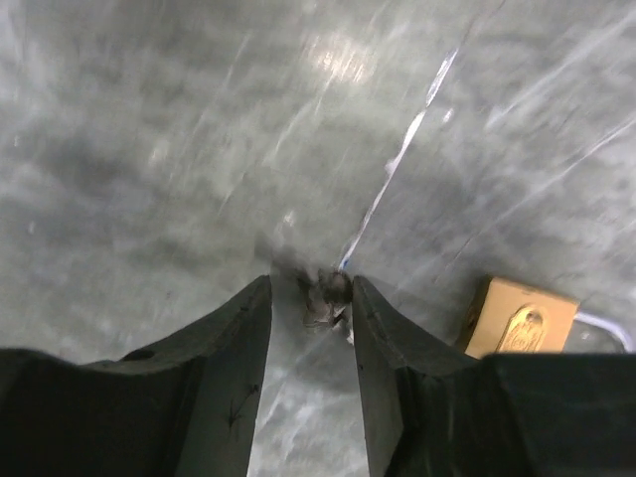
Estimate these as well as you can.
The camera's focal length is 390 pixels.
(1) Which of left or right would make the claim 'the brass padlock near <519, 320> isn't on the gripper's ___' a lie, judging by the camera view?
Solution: Right
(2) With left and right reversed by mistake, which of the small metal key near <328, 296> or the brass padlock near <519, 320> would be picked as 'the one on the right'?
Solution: The small metal key
